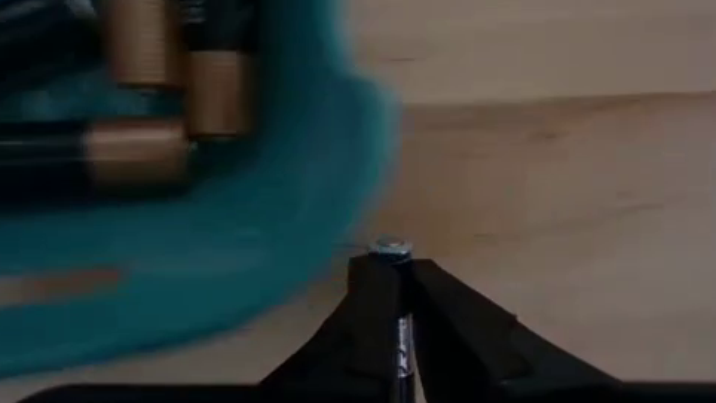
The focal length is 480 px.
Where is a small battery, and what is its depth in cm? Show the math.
Location: (122, 156)
Edge pixels: (36, 122), (39, 199)
Size in the image = sqrt((39 - 36)**2 + (199 - 122)**2) = 77 px
True size ~ 1.5 cm
Depth = focal length * true size / size in the image = 480 * 1.5 / 77 = 9.4 cm
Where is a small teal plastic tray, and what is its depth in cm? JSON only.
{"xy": [217, 250], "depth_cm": 11.0}
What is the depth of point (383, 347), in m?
0.066
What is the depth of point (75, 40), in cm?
9.1
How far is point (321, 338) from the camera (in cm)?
6.9
